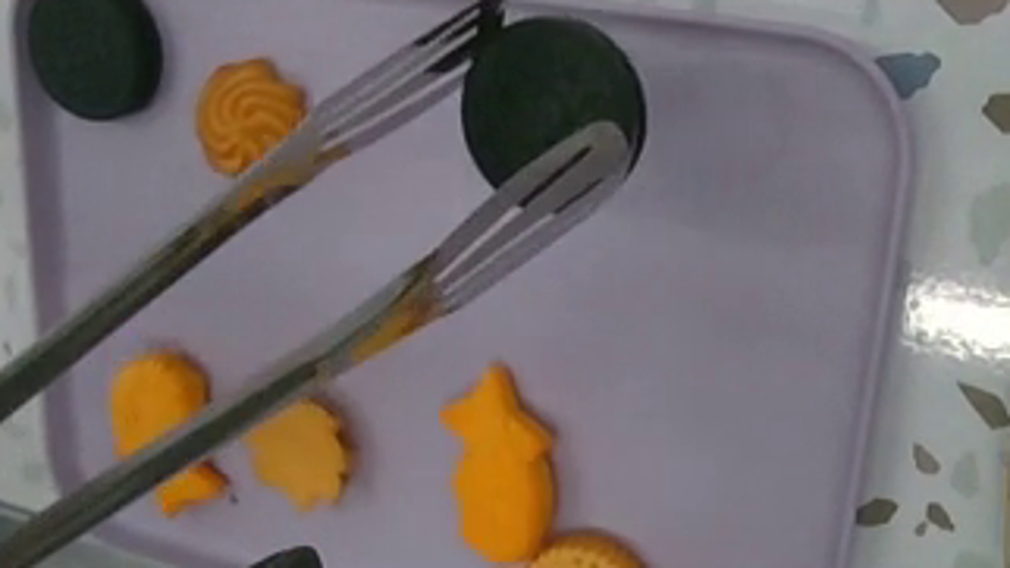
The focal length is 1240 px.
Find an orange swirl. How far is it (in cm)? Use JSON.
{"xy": [249, 111], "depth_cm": 38.7}
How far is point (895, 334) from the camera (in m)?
0.35
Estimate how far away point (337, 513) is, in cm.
43.7
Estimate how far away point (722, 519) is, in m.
0.39
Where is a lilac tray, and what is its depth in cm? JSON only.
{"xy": [697, 340], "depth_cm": 37.0}
